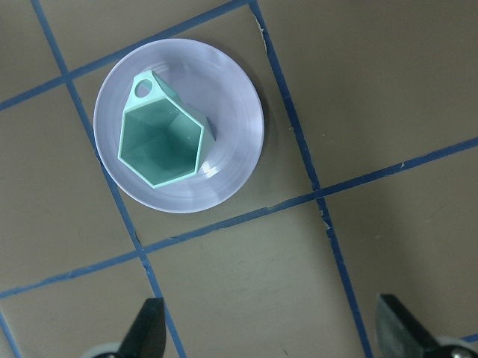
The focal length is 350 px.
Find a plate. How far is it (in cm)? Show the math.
Pixel: (210, 82)
Edge pixels: (117, 64), (240, 187)
Span in pixels = √((240 − 117)² + (187 − 64)²) = 174 px
Real span ≈ 20.6 cm
Depth = focal length × real span ÷ span in pixels = 350 × 20.6 ÷ 174 = 41.4 cm
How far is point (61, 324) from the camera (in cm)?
49.8
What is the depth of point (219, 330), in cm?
47.4
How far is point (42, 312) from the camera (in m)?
0.499
